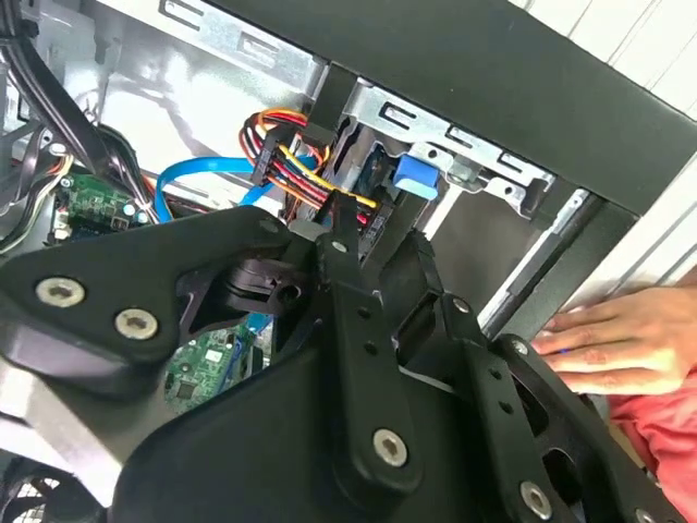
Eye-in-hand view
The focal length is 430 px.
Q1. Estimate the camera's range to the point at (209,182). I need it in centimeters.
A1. 32.1cm.

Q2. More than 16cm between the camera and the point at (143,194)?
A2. Yep.

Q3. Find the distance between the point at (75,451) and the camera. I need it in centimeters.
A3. 6.3cm.

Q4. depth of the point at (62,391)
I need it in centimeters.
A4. 6.2cm.

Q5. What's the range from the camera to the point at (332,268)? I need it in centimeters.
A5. 10.2cm.

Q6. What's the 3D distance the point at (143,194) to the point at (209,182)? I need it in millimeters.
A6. 83mm.

